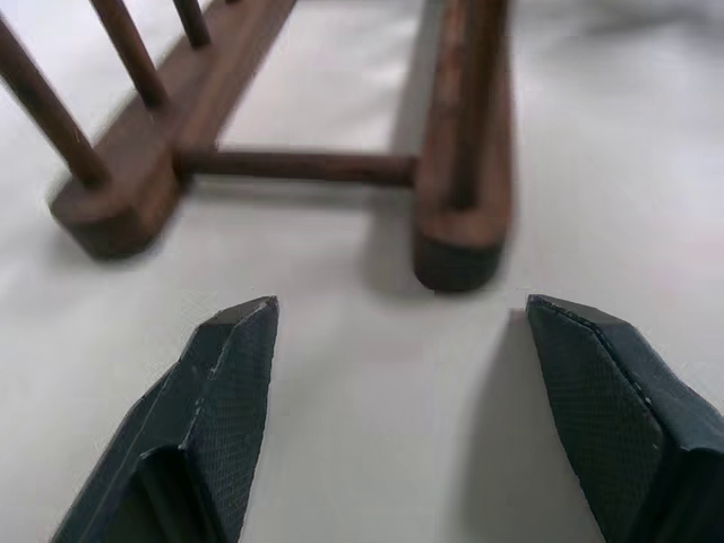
Operator: Along the optical axis, what's the offset from point 569,402 to point 247,295? Measure in centimeters. A rough figure will do.
Robot: Behind point 569,402, at a greater camera distance, sits point 247,295, by 3 cm.
Operator: If you measured from the camera, how much farther would point 327,121 be than point 360,343? Measure in centimeters. A rough figure will do.
Robot: Relative to the camera, point 327,121 is deeper than point 360,343 by 5 cm.
Operator: What's the distance to point 198,242 from the camera position? Measure in centimeters. A rough figure will do.
Robot: Along the camera's viewing axis, point 198,242 is 12 cm out.
Operator: Distance between point 377,464 and point 360,343 please
Measure in centimeters. A rough figure will do.
Robot: Measured in 3D, the distance from point 377,464 to point 360,343 is 3 cm.
Operator: Which one is more distant from the lens: point 377,464 or point 460,292?
Robot: In this photo, of point 377,464 and point 460,292, the more distant one is point 460,292.
Operator: Report the point-to-point distance between point 198,242 and point 460,292. Measure in centimeters. A rough figure will do.
Robot: Point 198,242 and point 460,292 sit about 7 cm from each other.
